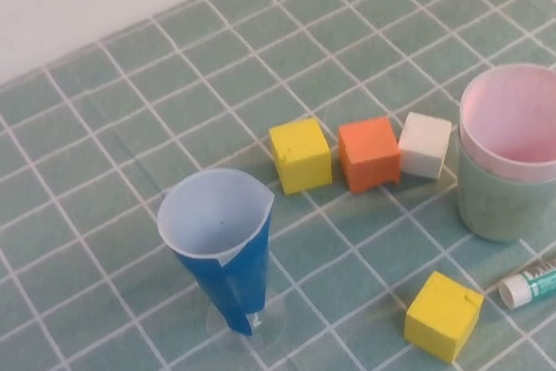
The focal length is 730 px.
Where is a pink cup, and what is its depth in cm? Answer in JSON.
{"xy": [525, 122], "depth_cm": 46.8}
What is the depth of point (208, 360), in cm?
45.2
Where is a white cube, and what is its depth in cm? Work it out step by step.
Location: (425, 147)
Opposite edges: (415, 174), (430, 116)
Size in pixels = √((430 − 415)² + (174 − 116)²) = 60 px
True size ≈ 4.2 cm
Depth = focal length × true size ÷ size in pixels = 730 × 4.2 ÷ 60 = 51.1 cm
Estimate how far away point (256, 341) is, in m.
0.459
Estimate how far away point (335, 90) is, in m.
0.575
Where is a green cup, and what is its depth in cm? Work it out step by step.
Location: (501, 200)
Opposite edges: (525, 64), (525, 230)
Size in pixels = 230 − 64 = 166 px
True size ≈ 10.4 cm
Depth = focal length × true size ÷ size in pixels = 730 × 10.4 ÷ 166 = 45.7 cm
